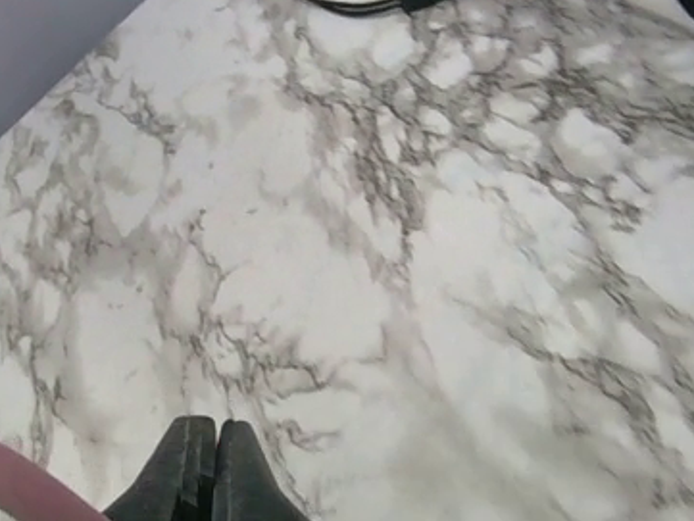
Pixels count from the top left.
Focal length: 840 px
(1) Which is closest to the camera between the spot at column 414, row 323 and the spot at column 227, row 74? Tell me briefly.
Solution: The spot at column 414, row 323, it seems.
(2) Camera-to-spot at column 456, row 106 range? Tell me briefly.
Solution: Roughly 40.1 centimetres.
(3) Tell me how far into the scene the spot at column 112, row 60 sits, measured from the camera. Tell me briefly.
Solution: About 60.3 centimetres from the camera.
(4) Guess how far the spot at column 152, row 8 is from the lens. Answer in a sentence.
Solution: Its depth is about 61.2 centimetres.
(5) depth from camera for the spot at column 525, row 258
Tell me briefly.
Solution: Somewhere near 33.6 centimetres.
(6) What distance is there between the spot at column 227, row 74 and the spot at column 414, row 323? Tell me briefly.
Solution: About 24.2 centimetres.
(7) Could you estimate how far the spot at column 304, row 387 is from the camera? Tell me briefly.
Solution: About 35.2 centimetres.
